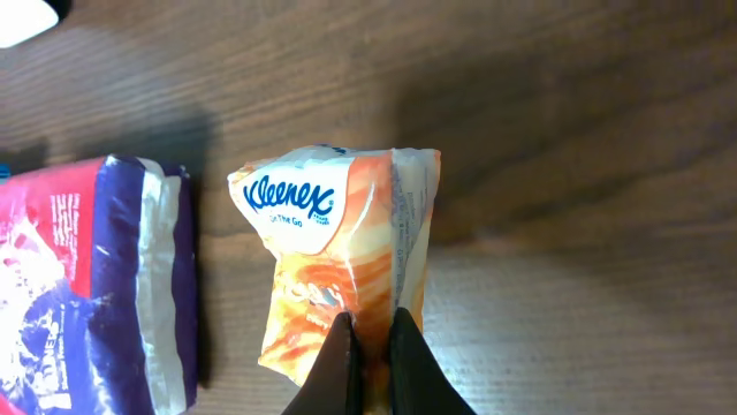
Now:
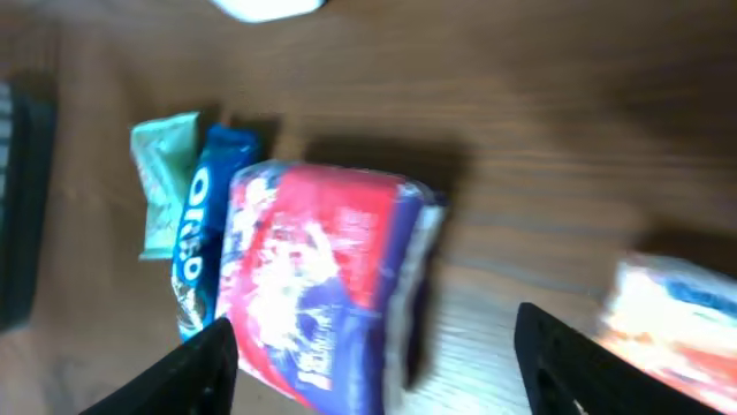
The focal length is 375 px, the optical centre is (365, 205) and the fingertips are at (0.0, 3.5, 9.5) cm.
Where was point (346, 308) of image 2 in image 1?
[69, 304]
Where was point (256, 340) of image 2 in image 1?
out of view
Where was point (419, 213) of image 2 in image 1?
[143, 183]
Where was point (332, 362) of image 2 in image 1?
[65, 373]
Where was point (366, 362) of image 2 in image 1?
[100, 358]
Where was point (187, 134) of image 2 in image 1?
out of view
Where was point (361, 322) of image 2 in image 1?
[87, 314]
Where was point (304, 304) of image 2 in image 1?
[33, 316]
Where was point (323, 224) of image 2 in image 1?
[36, 220]
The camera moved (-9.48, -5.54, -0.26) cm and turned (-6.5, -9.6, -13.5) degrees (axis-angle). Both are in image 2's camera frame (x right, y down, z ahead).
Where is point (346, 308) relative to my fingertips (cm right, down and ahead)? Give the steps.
Match in image 1: (69, 304)
Lens distortion: small
With the camera's turn undone = (69, 304) rotated by (6.5, 9.6, 13.5) degrees = (154, 196)
Disparity in x = 154 − 346 = -192 px
Pixels from centre = 154 − 365 = -211 px
Depth = (focal length × move right − pixels from centre × move ahead) ÷ disparity = (375 × (-9.48) − (-211) × (-0.26)) ÷ (-192) = (-3555 − 54.86) ÷ (-192) = -3609.86 ÷ (-192) = 18.8 cm
Right of the camera = (x − centre x) × depth ÷ focal length = (346 − 365) × 18.8 ÷ 375 = -1.0 cm
Down from the camera = (y − centre y) × depth ÷ focal length = (308 − 205) × 18.8 ÷ 375 = 5.2 cm
Offset = (right, down, depth) − fingertips = (-1.0, 5.2, 18.8) − (0.0, 3.5, 9.5) = (-1.0, 1.7, 9.3) cm
Between the fingers? no
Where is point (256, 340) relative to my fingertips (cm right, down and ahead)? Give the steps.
Match in image 1: out of view, so can't triangulate
Depth ≈ 21.2 cm
Right of the camera = (x − centre x) × depth ÷ focal length = (256 − 365) × 21.2 ÷ 375 = -6.2 cm
Down from the camera = (y − centre y) × depth ÷ focal length = (340 − 205) × 21.2 ÷ 375 = 7.6 cm
Offset = (right, down, depth) − fingertips = (-6.2, 7.6, 21.2) − (0.0, 3.5, 9.5) = (-6.2, 4.1, 11.7) cm
Between the fingers? no
